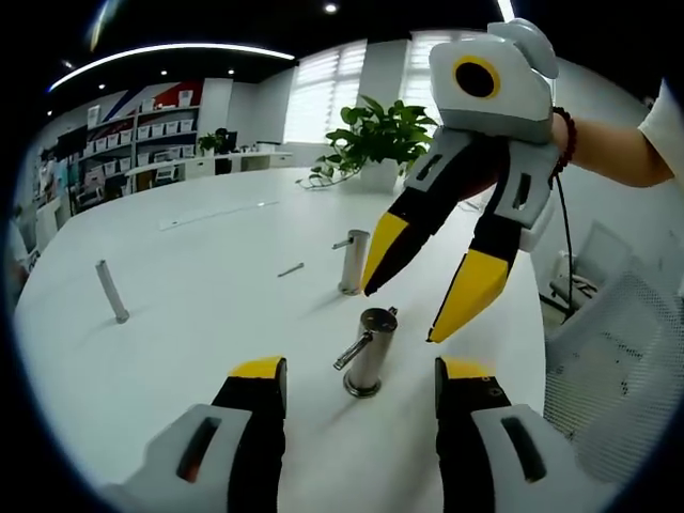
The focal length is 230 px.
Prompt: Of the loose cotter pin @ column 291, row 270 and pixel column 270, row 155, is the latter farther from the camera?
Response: Yes

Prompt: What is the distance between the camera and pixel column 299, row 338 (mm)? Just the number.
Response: 171

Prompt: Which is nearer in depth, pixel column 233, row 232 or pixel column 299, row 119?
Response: pixel column 233, row 232

